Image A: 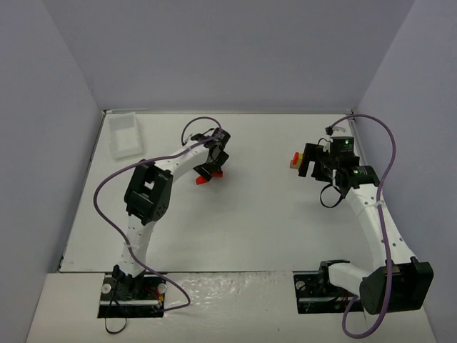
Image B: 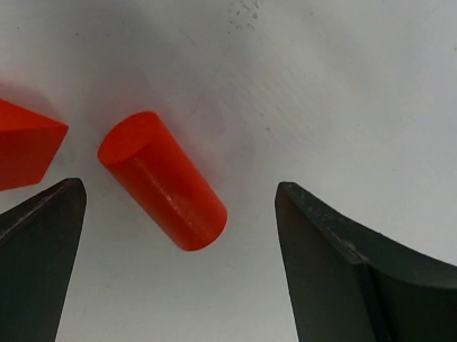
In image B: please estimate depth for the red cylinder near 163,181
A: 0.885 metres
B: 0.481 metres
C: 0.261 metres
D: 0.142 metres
D
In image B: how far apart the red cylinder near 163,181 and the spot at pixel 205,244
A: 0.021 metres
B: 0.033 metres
B
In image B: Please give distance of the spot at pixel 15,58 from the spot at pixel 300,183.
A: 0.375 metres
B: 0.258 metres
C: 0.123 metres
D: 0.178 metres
C
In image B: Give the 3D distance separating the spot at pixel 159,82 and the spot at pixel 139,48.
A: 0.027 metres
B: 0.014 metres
B
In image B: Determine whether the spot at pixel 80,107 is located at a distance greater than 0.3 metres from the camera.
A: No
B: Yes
A
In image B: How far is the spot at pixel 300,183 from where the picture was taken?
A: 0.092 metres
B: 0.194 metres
B
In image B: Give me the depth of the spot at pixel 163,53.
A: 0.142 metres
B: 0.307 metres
A
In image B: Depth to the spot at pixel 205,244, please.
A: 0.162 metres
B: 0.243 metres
A
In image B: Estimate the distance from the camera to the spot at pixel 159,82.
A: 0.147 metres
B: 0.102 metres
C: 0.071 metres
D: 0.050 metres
A
